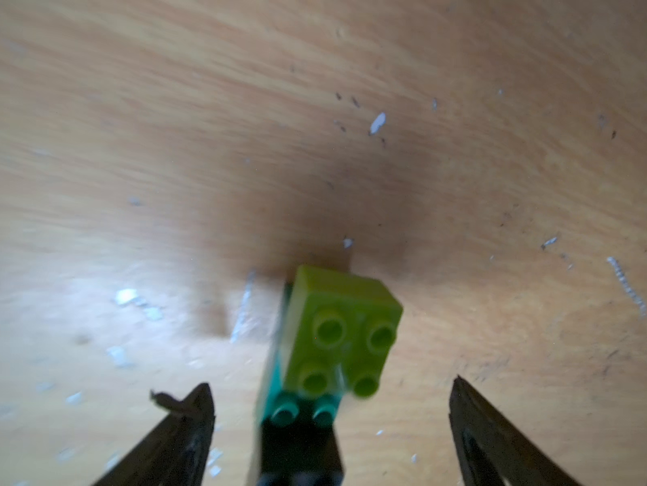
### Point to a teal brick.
(x=284, y=411)

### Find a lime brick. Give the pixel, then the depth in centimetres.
(x=341, y=333), 7.4cm

